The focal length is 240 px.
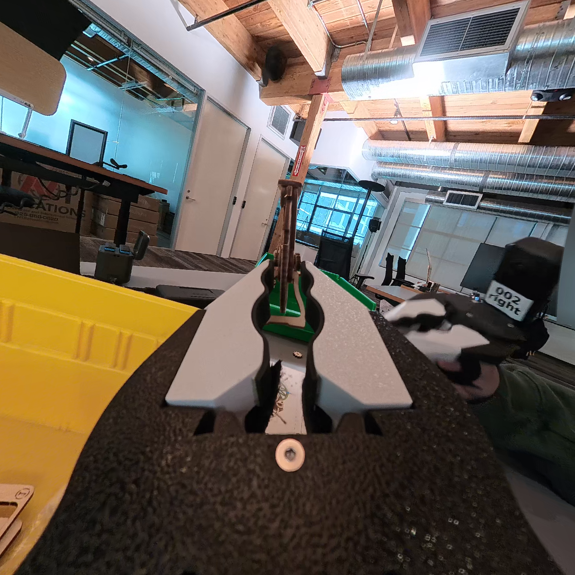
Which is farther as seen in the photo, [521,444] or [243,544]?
[521,444]

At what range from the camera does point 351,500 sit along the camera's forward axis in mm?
44

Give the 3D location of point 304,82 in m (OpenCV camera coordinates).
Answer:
(0.262, -3.110, 3.665)

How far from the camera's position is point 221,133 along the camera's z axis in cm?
398.0

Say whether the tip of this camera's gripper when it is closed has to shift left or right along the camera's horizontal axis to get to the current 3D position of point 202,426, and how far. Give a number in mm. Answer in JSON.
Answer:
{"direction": "left", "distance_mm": 21}

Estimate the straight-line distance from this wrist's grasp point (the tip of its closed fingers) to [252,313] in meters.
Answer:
0.07

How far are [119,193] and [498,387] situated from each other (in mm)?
1771

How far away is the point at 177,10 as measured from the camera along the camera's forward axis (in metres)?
2.94

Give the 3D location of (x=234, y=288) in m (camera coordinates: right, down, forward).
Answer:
(-0.023, 0.001, 0.107)

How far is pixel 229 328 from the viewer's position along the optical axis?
0.09 m

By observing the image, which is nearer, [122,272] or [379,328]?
[379,328]

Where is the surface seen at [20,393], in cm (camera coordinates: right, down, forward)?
(-17.0, 6.8, 15.3)

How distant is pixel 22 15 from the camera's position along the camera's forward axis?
0.88 m

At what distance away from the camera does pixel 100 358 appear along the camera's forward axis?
0.15 meters

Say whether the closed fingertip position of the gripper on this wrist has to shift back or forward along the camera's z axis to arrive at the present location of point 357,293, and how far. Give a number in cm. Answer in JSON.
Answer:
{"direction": "forward", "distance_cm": 33.6}

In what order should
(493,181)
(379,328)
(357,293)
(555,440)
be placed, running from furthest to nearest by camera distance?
1. (493,181)
2. (357,293)
3. (555,440)
4. (379,328)

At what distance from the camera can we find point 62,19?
3.072 feet

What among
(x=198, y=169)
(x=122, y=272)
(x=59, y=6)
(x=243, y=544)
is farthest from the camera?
(x=198, y=169)

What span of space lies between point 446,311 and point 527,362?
17.196ft

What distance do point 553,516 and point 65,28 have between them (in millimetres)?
1832

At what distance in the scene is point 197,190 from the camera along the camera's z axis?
4038 millimetres

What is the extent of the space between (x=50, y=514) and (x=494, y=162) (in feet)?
17.65

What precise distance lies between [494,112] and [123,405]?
5461mm

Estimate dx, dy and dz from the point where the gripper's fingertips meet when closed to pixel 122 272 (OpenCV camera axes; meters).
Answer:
(-0.272, -0.009, 0.246)

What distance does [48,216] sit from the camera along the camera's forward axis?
287.6cm

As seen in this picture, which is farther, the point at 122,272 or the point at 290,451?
the point at 122,272

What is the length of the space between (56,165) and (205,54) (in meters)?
3.35
